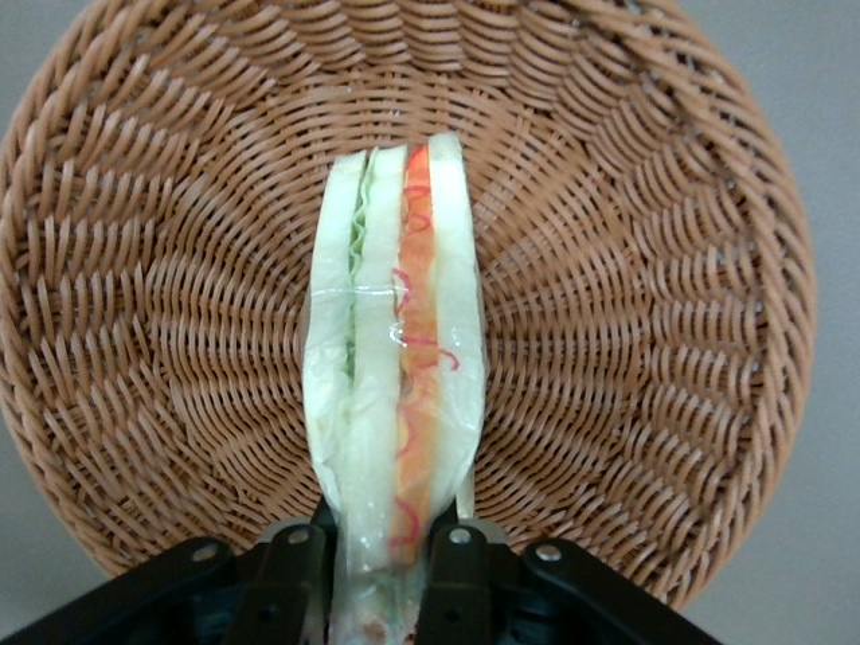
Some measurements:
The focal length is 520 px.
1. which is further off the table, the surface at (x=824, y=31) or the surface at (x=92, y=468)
The surface at (x=92, y=468).
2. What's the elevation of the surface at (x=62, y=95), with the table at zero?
5.5 cm.
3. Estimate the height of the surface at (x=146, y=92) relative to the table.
3.9 cm.
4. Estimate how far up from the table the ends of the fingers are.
8.3 cm.
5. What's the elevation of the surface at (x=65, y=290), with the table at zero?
3.7 cm.
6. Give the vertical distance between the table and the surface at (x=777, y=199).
5.9 cm.
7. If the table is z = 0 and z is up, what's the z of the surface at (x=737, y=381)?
4.9 cm.
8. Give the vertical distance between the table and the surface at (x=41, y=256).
4.3 cm.
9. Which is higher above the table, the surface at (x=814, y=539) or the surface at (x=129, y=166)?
The surface at (x=129, y=166).
